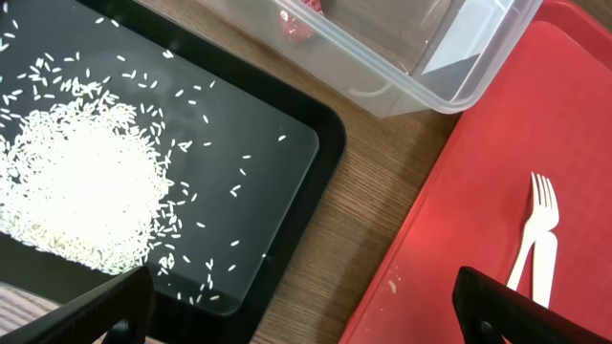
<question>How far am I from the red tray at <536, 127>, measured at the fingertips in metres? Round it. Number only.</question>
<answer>0.30</answer>
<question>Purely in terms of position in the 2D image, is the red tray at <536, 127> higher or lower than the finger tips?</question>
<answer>higher</answer>
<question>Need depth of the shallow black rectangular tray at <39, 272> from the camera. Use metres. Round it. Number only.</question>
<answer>0.20</answer>
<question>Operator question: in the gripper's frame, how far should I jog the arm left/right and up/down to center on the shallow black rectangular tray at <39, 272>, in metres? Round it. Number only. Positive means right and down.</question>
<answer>[-0.17, 0.08]</answer>
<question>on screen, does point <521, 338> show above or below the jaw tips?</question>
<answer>below</answer>
